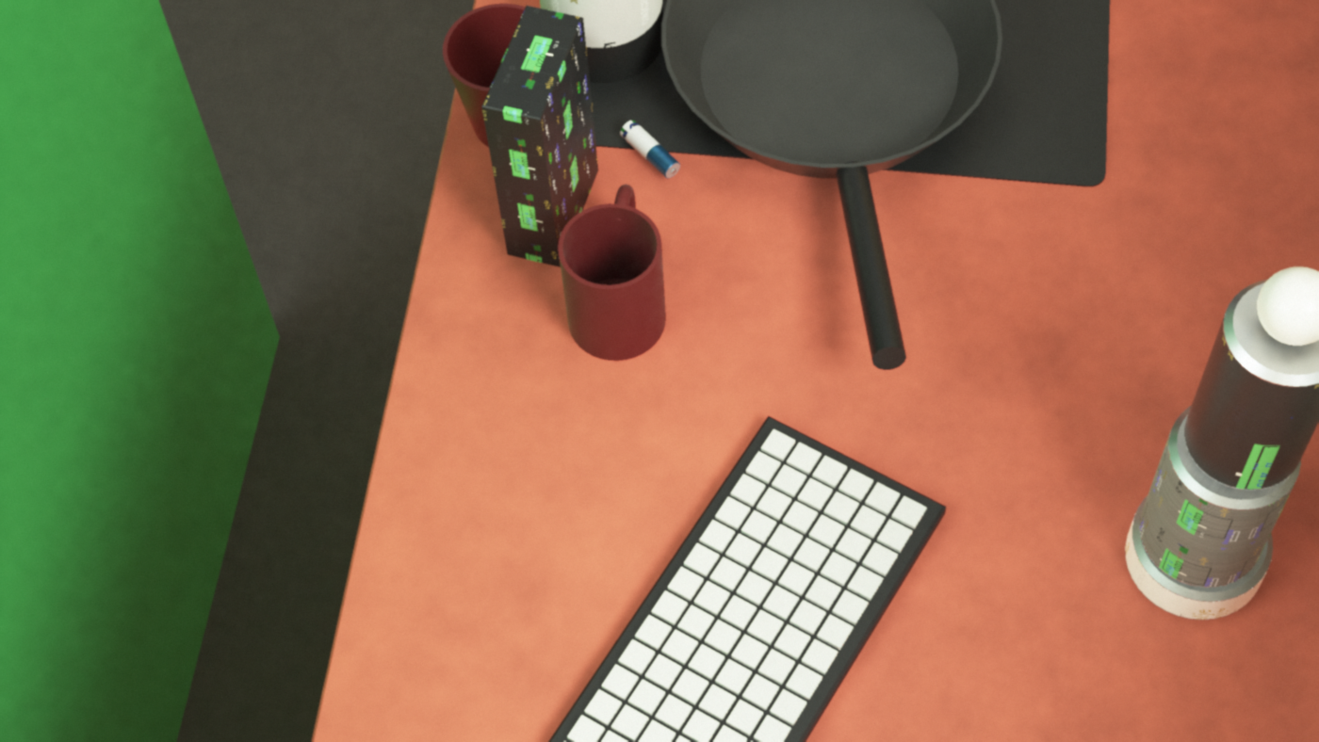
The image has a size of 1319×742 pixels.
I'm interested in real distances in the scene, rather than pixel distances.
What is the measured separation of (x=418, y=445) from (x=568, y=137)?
0.739 feet

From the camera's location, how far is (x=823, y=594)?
50.60 inches

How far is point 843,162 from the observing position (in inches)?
57.79

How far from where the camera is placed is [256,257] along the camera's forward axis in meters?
2.432

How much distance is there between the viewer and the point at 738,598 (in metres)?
1.286

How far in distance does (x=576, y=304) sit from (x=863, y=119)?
27.5 cm

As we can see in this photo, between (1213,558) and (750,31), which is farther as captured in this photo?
(750,31)

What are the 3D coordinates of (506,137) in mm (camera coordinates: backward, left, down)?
(-1324, 97, -148)

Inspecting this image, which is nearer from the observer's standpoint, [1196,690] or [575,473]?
[1196,690]

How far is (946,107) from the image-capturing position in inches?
58.65

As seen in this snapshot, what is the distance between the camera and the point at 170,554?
2057 mm

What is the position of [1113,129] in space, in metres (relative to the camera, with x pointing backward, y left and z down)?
(-1.482, -0.322, -0.171)

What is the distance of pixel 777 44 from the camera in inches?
60.03

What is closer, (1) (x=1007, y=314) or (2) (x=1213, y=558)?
(2) (x=1213, y=558)

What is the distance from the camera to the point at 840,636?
1271 mm

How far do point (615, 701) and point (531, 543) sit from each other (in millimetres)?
129

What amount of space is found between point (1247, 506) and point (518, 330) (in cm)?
50.0

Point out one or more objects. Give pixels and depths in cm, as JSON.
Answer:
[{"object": "can", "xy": [1253, 401], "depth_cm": 109.0}, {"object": "battery", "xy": [650, 149], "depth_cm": 146.8}]
